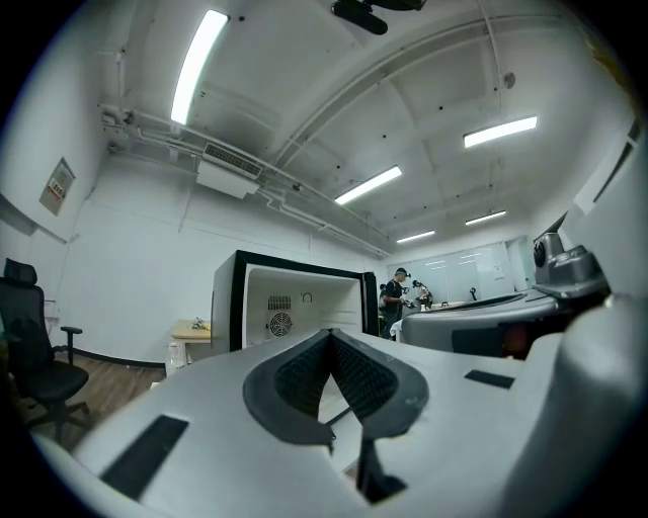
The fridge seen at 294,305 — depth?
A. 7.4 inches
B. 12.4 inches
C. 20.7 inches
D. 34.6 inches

C

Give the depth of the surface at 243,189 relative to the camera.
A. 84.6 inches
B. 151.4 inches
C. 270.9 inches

A

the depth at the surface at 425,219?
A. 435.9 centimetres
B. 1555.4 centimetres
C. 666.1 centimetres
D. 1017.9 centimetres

A

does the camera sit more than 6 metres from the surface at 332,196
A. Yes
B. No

B

